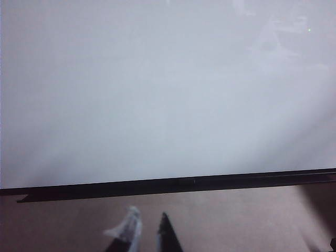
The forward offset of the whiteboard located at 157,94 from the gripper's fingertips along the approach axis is 11.9 in.
